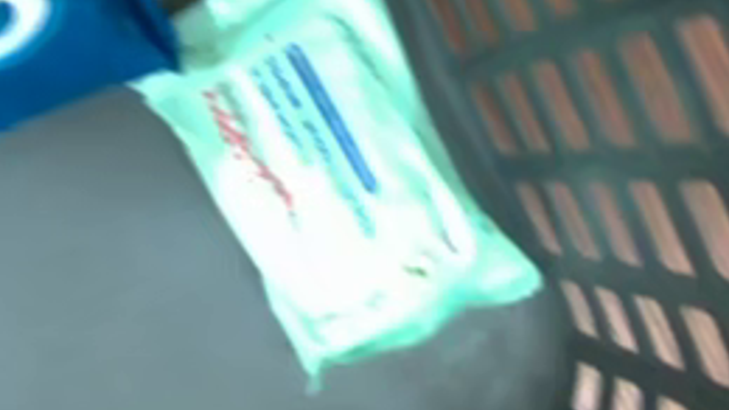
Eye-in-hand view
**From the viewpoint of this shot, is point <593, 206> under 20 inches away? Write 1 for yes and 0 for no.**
1

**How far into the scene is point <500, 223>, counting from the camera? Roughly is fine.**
31 centimeters

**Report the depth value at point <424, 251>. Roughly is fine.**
28 centimeters

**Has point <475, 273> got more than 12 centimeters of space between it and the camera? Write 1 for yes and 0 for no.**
1

